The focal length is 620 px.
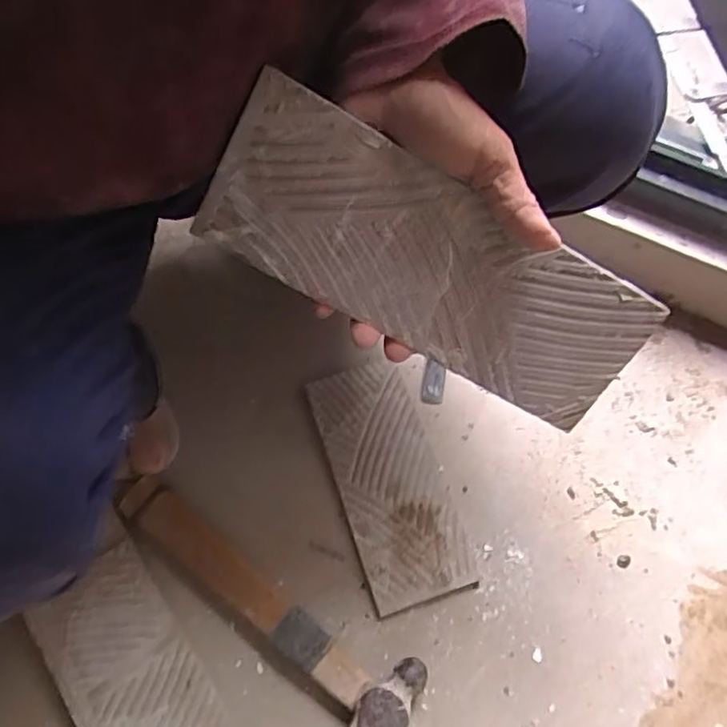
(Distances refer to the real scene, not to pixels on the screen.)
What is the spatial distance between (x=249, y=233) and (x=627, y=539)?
1.462 feet

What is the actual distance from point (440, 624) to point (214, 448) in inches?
10.12

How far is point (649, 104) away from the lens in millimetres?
323

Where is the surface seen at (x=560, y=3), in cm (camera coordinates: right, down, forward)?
(10.1, -18.5, 31.9)

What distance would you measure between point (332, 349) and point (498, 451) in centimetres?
19.4

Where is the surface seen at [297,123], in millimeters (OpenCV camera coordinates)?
(-33, -120, 311)

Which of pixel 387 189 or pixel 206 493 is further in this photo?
pixel 206 493

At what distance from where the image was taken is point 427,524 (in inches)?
22.05

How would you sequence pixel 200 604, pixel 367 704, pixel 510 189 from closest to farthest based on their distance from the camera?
pixel 510 189 → pixel 367 704 → pixel 200 604

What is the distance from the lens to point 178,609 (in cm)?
52.7

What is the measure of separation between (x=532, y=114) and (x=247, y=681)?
0.475m

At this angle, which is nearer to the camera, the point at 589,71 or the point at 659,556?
the point at 589,71

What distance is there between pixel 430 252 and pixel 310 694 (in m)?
0.384

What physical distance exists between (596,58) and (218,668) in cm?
51.1

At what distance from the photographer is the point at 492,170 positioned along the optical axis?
12.10 inches

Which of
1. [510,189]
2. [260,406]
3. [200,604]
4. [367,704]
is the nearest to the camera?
[510,189]

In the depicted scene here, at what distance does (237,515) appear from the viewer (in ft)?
1.835

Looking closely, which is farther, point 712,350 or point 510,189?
point 712,350

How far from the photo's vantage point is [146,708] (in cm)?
48.7

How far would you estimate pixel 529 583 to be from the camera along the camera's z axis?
1.805ft

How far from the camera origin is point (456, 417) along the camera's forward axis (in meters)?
0.611

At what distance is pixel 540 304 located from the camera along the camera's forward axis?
34.9 centimetres

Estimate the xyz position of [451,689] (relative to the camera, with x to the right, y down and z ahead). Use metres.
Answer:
(0.074, 0.272, 0.517)
